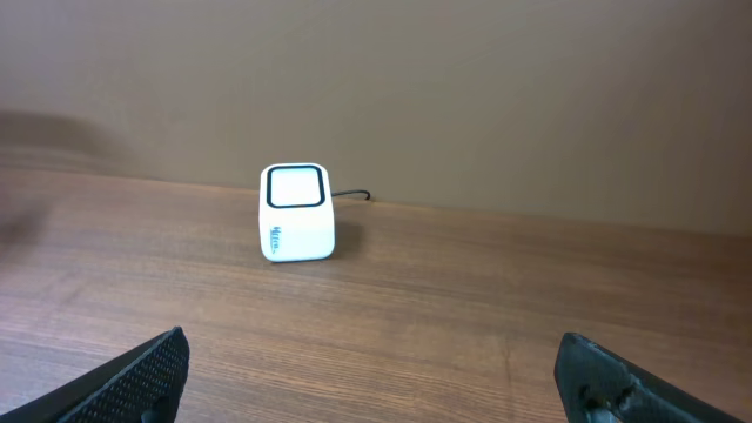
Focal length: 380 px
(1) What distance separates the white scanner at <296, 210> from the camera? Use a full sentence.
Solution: The depth of the white scanner at <296, 210> is 45.9 centimeters.
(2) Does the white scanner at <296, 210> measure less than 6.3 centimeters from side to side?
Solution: No
